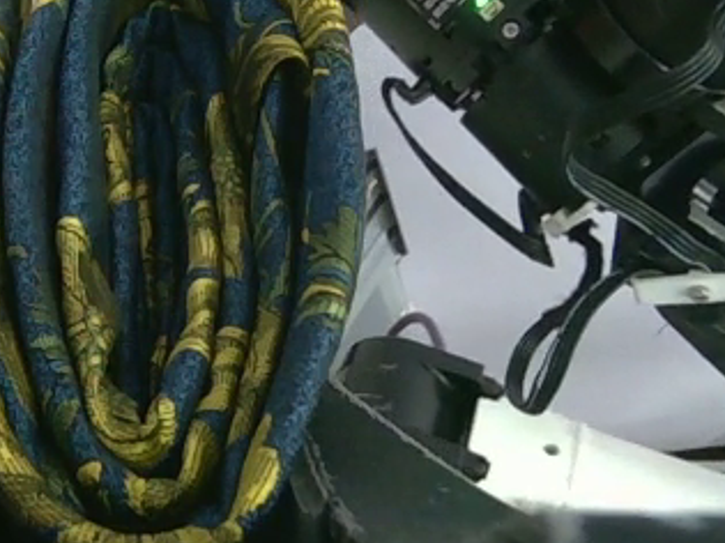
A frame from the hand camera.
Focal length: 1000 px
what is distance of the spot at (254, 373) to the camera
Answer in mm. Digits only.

95

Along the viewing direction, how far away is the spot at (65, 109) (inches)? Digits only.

3.8

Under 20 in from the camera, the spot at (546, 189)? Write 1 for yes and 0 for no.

1

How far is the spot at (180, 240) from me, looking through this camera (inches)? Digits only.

4.1

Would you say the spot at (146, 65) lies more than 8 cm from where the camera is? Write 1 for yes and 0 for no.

1

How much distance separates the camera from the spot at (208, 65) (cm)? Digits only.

10.9

